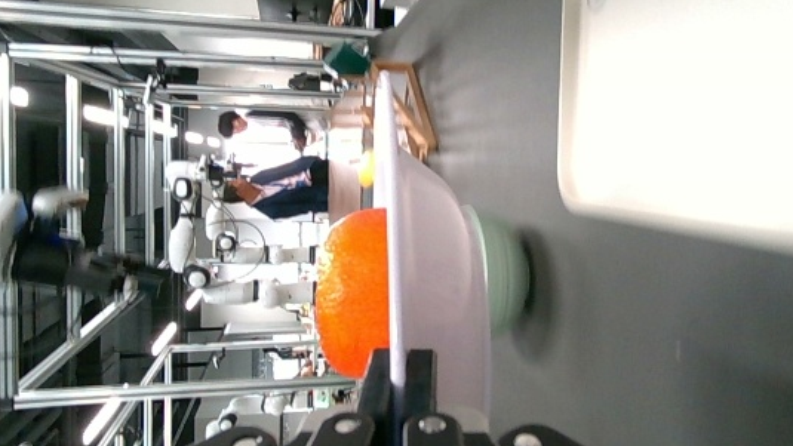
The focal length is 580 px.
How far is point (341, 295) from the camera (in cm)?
19.1
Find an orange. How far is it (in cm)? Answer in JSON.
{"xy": [354, 261], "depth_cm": 19.4}
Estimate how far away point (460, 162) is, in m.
0.81
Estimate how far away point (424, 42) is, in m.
1.07
